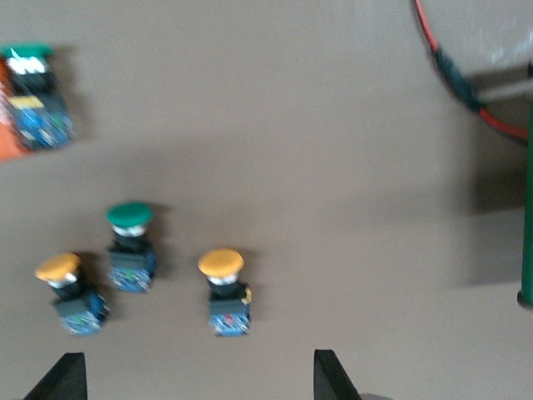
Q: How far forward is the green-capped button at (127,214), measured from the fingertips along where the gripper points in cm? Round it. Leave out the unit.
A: 17
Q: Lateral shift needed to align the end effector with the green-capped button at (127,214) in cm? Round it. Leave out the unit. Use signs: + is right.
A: -8
